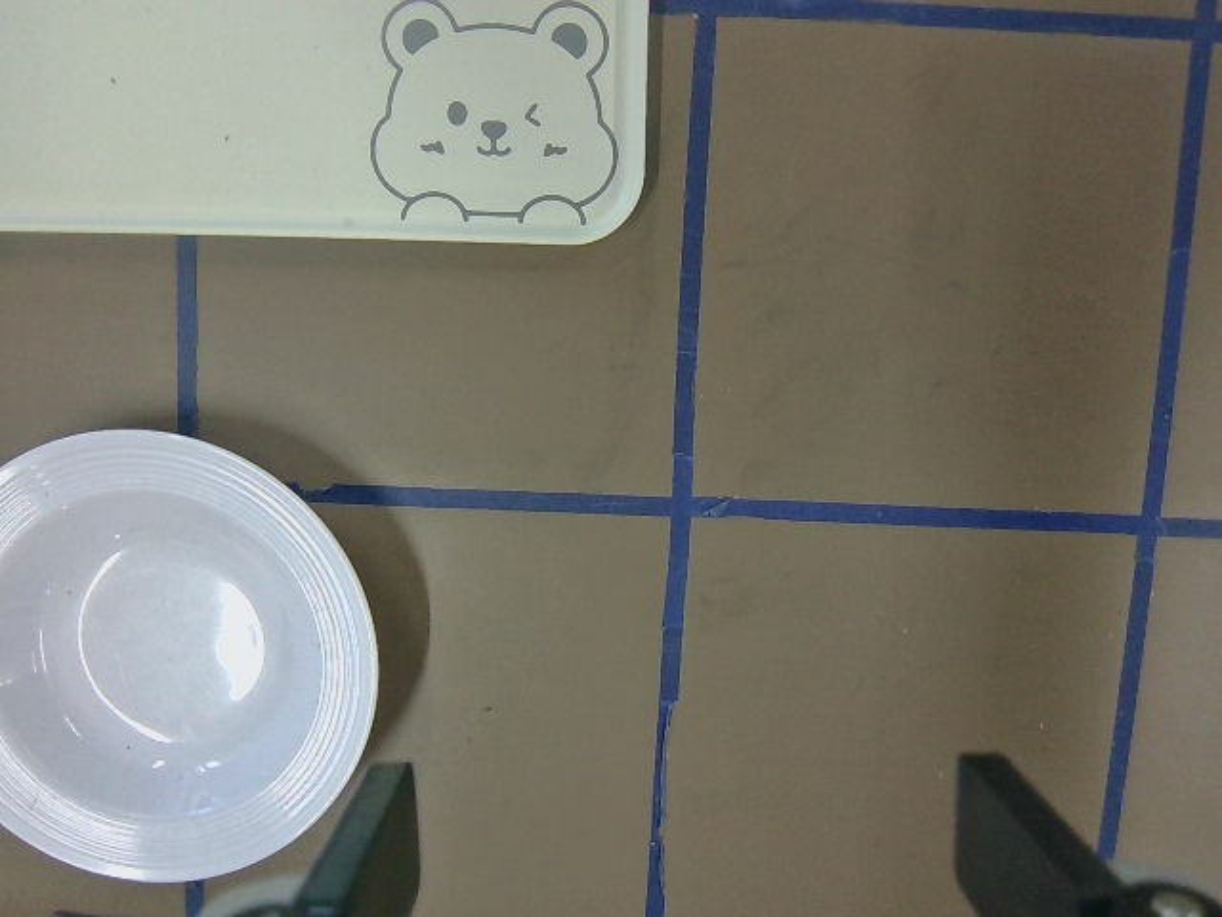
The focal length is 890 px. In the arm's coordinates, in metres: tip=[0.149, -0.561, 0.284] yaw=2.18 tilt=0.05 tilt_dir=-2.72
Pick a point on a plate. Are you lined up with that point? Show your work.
Plate: at (188, 650)
Spot straight below the gripper: (635, 538)
Error right in the image ~ -0.227 m
Error up in the image ~ -0.051 m
Image right, in the arm's axes = (cos(yaw), sin(yaw)) = (cos(2.18), sin(2.18)) = (-0.572, 0.820)
Image up, in the arm's axes = (-sin(yaw), cos(yaw)) = (-0.820, -0.572)
Move = error right * image right + error up * image up = -0.227 * (-0.572, 0.820) + (-0.051) * (-0.820, -0.572) = (0.172, -0.157) m
New position = tip + move = (0.149, -0.561) + (0.172, -0.157) = (0.321, -0.718) m
Distance to move = sqrt(0.172**2 + (-0.157)**2) = 0.233 m
Lined up (within 0.02 m)? 0.233 >= 0.02, so no
